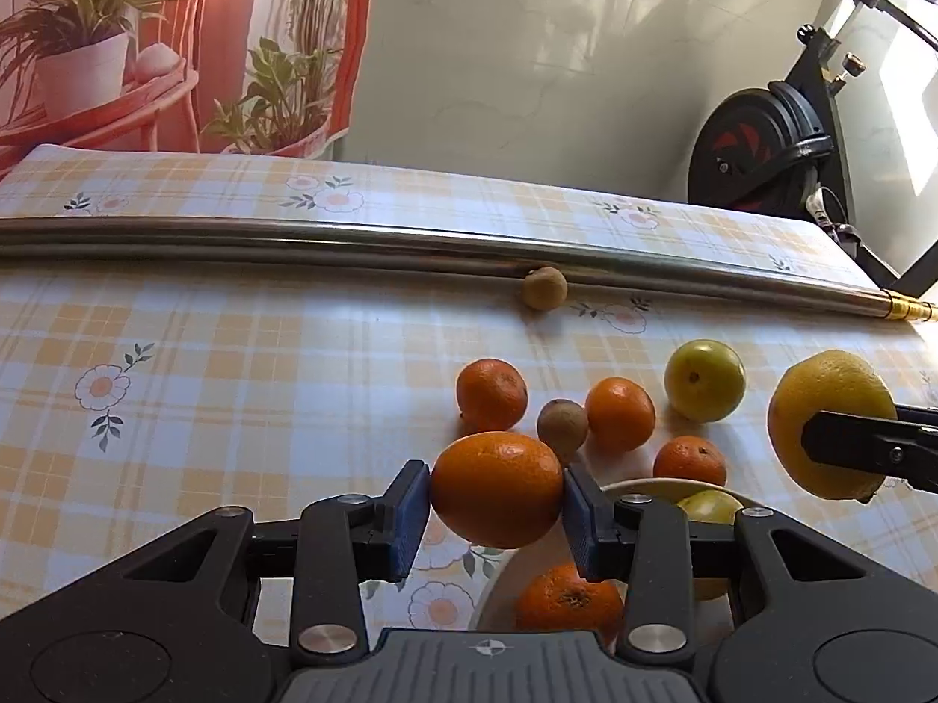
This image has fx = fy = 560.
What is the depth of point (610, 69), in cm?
134.9
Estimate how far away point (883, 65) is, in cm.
104.1
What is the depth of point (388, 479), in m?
0.24
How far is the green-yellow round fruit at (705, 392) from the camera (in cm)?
31.3
